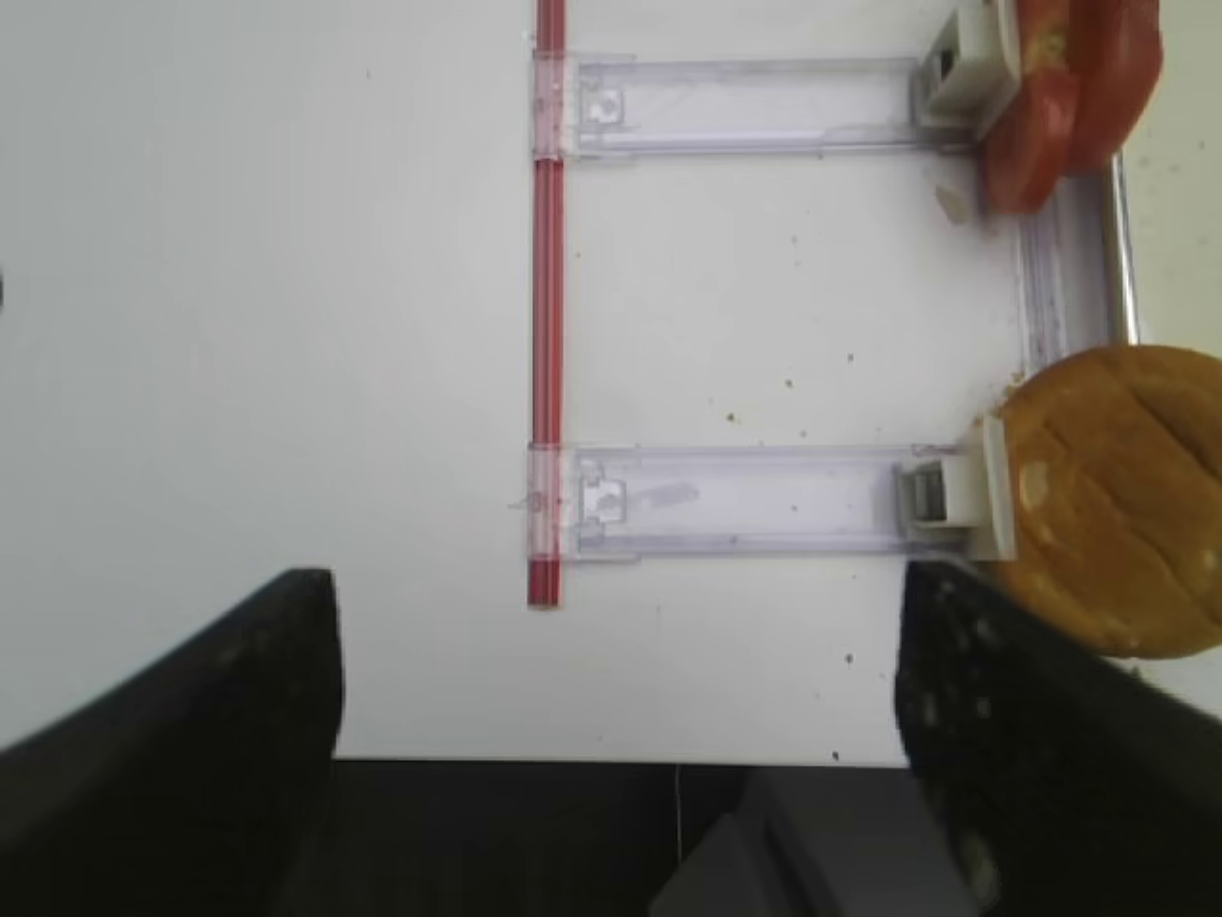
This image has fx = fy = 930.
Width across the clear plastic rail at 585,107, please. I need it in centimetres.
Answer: 3.3 cm.
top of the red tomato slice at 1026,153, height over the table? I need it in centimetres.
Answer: 5.8 cm.
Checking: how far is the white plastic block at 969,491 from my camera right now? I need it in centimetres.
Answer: 26.2 cm.
